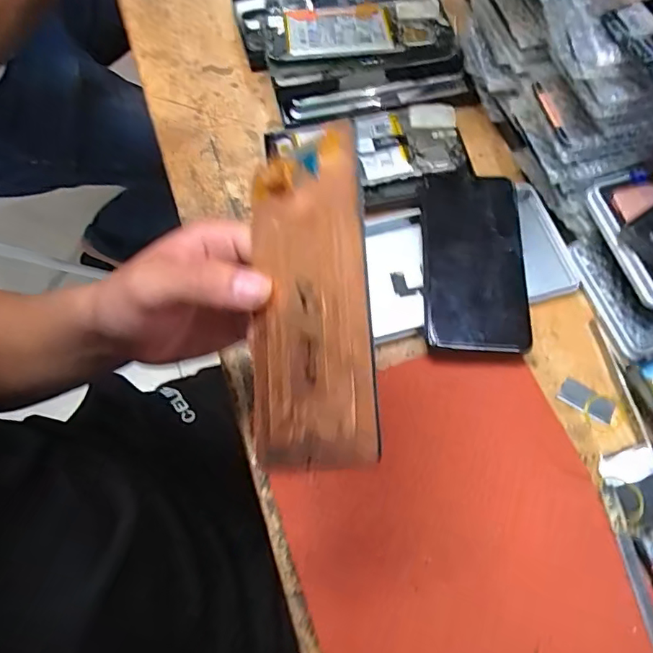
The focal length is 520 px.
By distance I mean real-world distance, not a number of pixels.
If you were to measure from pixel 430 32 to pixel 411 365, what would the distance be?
30.8 centimetres

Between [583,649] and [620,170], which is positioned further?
[620,170]

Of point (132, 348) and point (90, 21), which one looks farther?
point (90, 21)

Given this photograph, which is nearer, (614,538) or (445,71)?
(614,538)

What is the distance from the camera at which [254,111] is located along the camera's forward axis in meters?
0.500

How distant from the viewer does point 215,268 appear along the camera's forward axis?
0.253 m

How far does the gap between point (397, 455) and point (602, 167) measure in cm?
25.8

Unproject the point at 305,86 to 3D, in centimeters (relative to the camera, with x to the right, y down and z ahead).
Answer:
(-1.8, -21.4, 47.2)

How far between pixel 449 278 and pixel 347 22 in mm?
266

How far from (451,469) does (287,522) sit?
11.7cm

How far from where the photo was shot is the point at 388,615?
1.053ft

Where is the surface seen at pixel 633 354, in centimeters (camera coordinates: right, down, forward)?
(22.5, 2.1, 37.9)

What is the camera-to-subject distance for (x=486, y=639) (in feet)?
1.026

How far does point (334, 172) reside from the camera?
0.242 metres

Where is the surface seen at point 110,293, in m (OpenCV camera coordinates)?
(-0.108, -0.016, 0.263)

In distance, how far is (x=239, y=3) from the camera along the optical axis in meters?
0.547

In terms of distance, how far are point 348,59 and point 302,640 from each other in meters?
0.457

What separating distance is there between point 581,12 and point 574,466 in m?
0.304

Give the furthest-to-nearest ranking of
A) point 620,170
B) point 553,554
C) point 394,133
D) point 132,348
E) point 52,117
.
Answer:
point 52,117 → point 394,133 → point 620,170 → point 553,554 → point 132,348

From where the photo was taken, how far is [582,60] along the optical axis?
348 mm

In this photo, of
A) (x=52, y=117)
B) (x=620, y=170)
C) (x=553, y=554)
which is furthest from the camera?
(x=52, y=117)

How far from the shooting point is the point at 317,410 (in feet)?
0.729

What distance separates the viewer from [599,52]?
33.6cm
